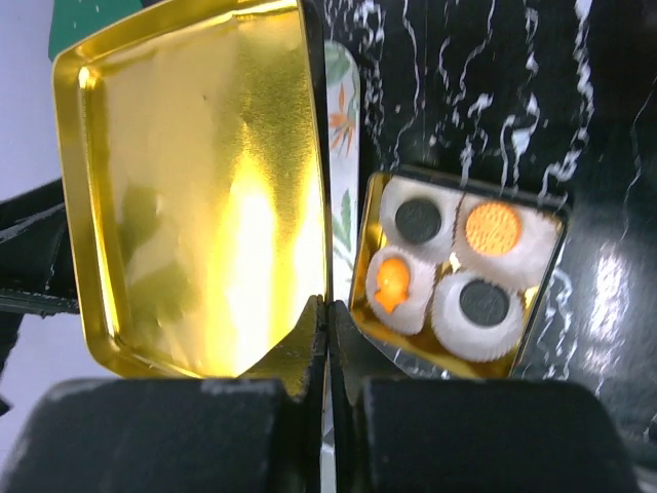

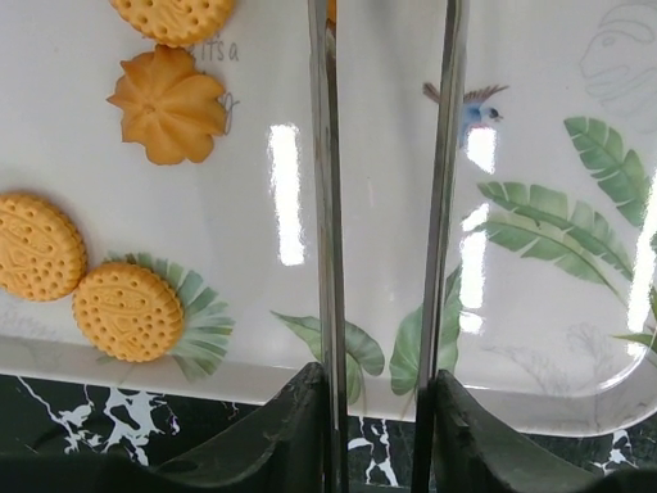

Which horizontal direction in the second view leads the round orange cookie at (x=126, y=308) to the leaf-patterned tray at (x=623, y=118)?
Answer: right
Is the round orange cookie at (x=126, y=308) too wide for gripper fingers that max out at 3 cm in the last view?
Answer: yes
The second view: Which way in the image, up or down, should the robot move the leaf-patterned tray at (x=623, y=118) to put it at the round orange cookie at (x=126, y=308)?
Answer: down
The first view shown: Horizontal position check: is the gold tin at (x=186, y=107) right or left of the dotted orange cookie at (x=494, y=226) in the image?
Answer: left
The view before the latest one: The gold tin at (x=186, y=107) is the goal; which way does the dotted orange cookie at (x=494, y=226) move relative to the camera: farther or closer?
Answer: closer
